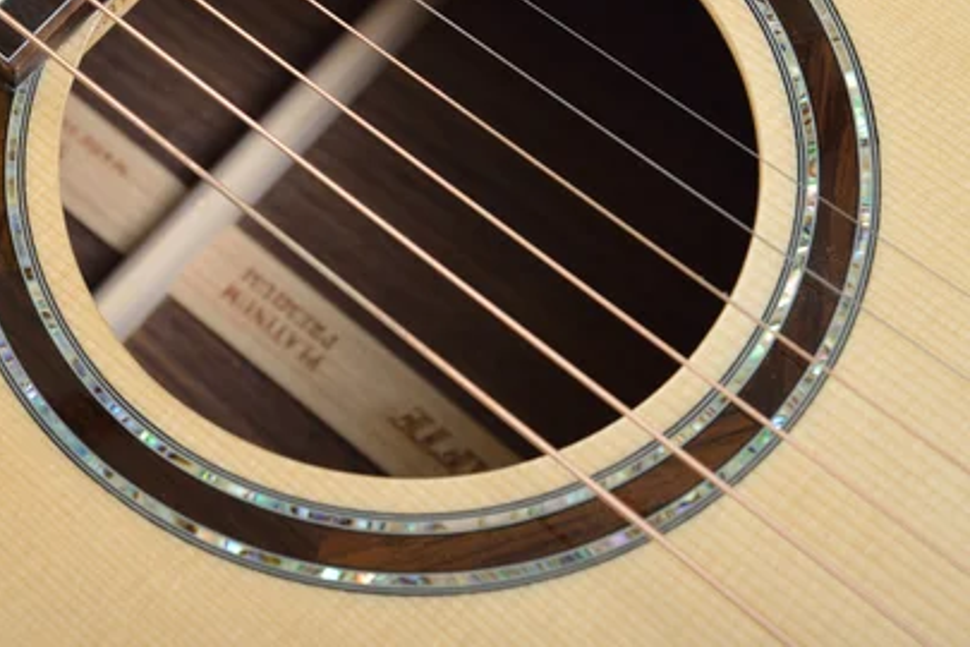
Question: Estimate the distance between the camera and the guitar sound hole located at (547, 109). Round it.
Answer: 34 cm

